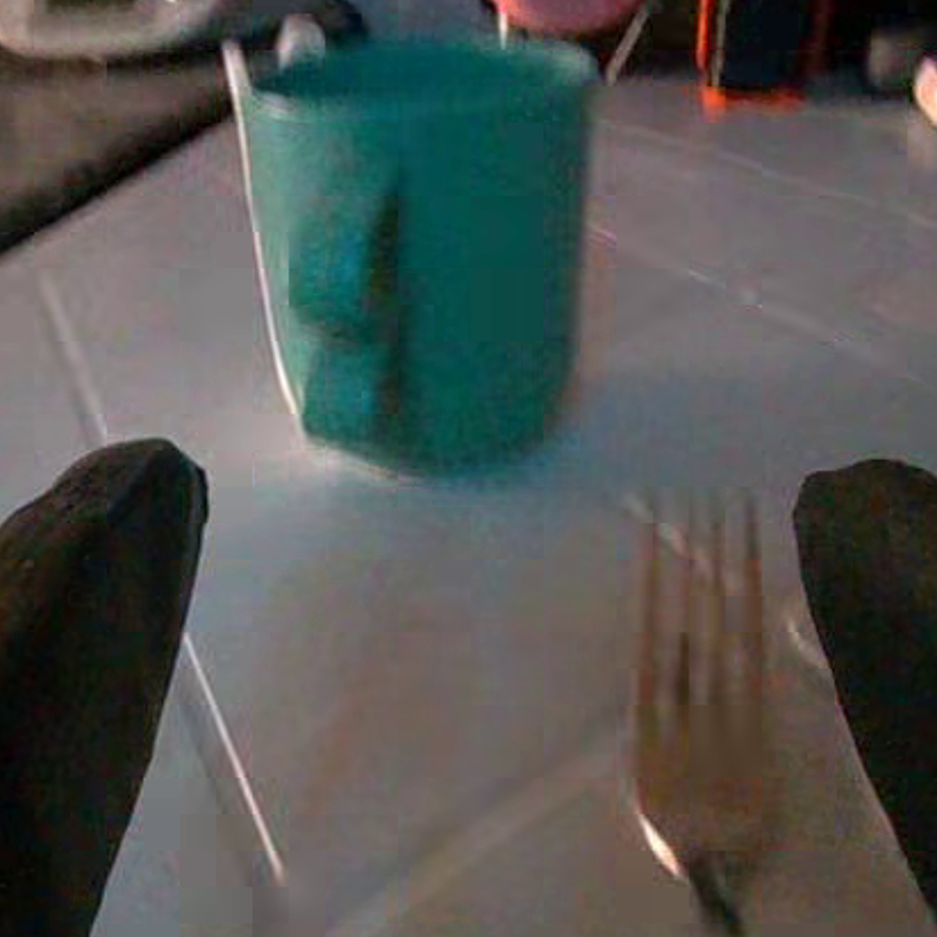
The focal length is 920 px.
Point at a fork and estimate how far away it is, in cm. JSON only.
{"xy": [703, 735], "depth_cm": 14.9}
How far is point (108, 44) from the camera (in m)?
0.717
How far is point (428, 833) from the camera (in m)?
0.140
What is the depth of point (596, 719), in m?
0.155
